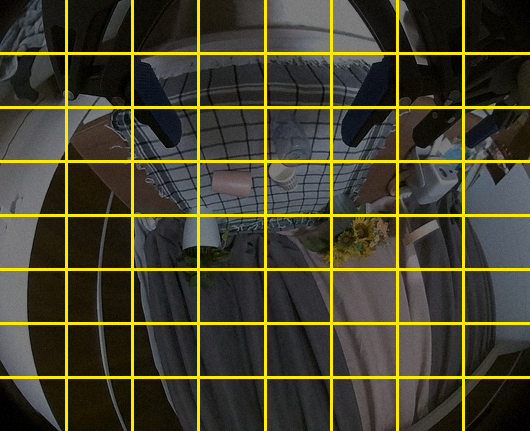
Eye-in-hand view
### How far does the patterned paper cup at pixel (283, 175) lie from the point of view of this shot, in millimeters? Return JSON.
{"estimate_mm": 546}

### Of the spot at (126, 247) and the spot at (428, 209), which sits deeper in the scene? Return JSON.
{"estimate": "spot at (428, 209)"}

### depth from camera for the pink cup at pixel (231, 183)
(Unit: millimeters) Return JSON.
{"estimate_mm": 545}

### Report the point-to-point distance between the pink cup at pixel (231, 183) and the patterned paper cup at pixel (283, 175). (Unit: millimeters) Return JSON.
{"estimate_mm": 143}

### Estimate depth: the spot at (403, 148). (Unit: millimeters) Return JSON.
{"estimate_mm": 591}

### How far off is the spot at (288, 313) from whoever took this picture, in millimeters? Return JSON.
{"estimate_mm": 678}

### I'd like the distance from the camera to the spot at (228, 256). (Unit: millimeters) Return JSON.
{"estimate_mm": 665}

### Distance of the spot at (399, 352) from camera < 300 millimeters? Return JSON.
{"estimate": false}

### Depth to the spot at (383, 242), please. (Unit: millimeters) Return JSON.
{"estimate_mm": 639}

